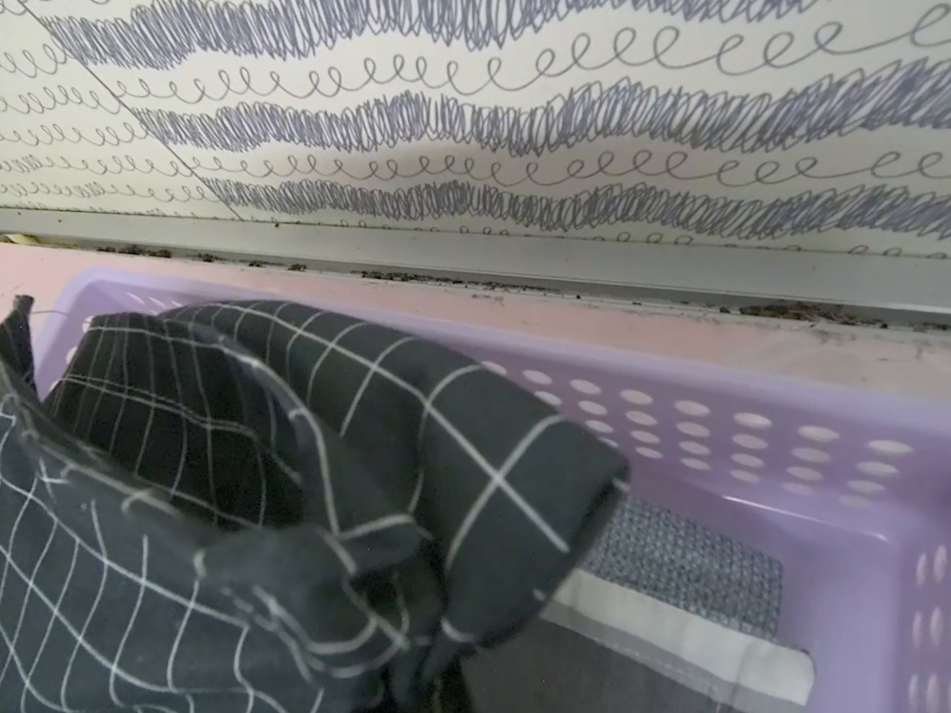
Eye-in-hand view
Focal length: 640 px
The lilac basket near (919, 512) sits 16.2 centimetres from the gripper's fingertips.
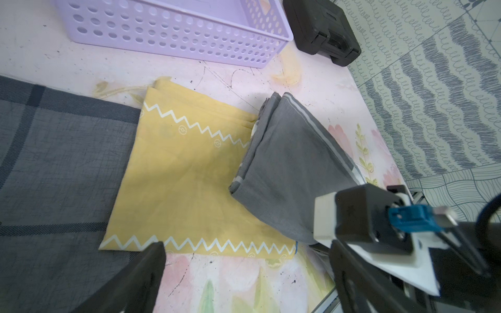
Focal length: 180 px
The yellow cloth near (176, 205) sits 13.4 centimetres from the gripper's fingertips.
